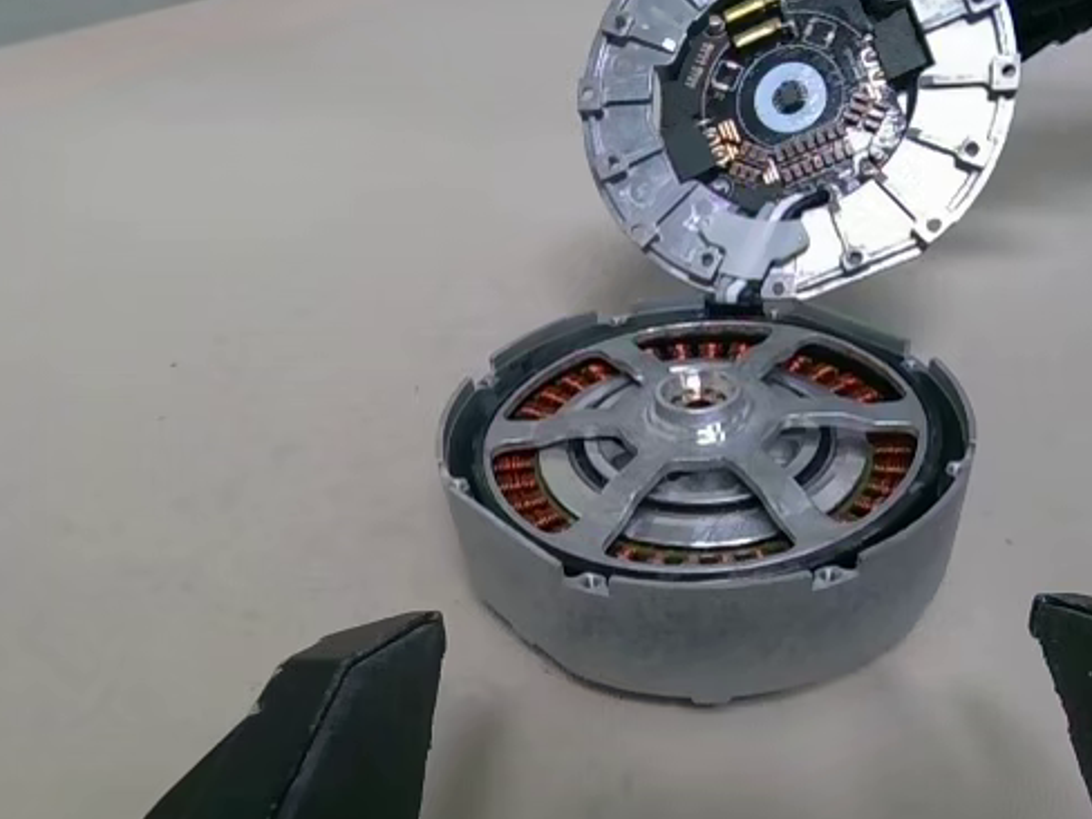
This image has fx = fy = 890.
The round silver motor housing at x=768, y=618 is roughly 8.1cm across.
